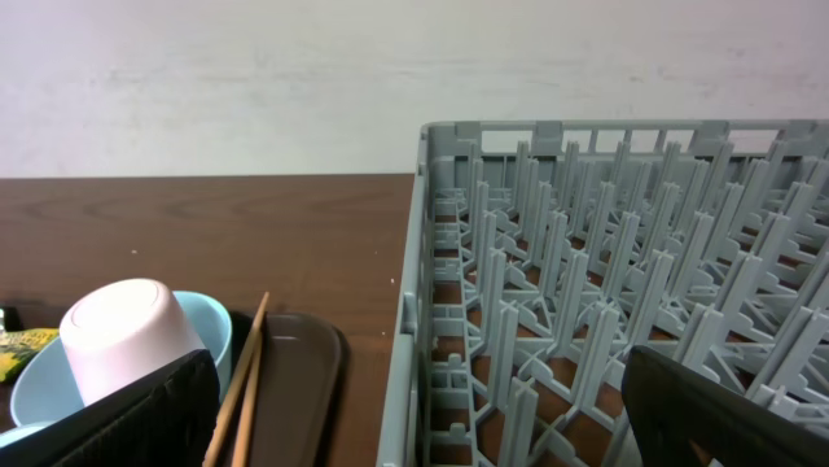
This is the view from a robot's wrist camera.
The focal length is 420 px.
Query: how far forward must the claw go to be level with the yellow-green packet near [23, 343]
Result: 18.0 centimeters along the approach axis.
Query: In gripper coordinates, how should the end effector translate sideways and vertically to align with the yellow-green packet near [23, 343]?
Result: The gripper should go 29.6 centimeters left and 13.8 centimeters down.
